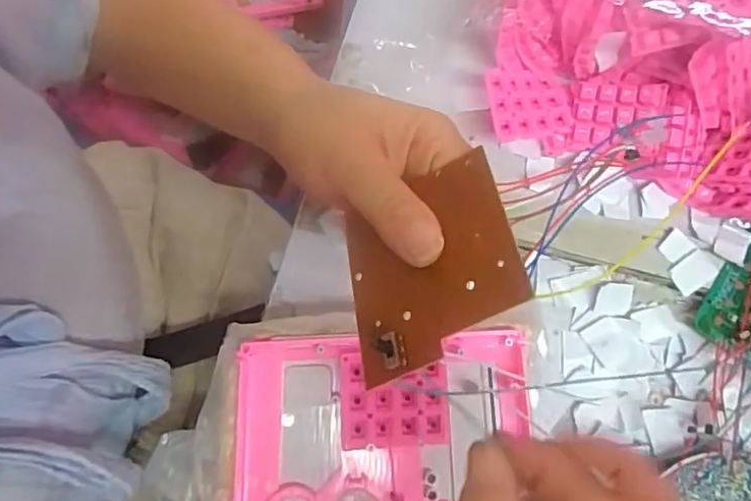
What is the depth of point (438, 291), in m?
0.213
